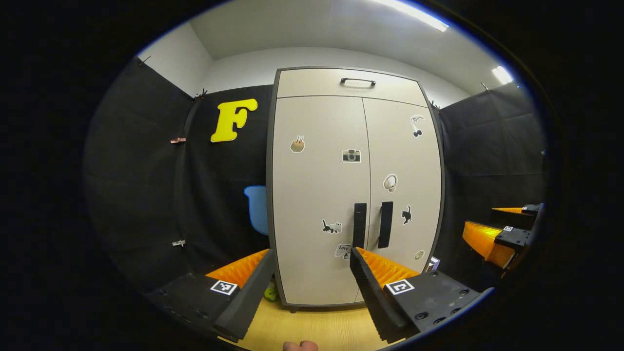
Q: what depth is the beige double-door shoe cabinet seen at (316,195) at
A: Estimated at 0.394 m.
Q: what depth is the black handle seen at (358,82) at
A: Estimated at 0.400 m.
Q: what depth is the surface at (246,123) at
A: Estimated at 0.797 m.
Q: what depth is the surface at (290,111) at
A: Estimated at 0.405 m.
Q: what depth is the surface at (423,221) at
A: Estimated at 0.365 m.
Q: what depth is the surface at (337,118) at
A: Estimated at 0.398 m.
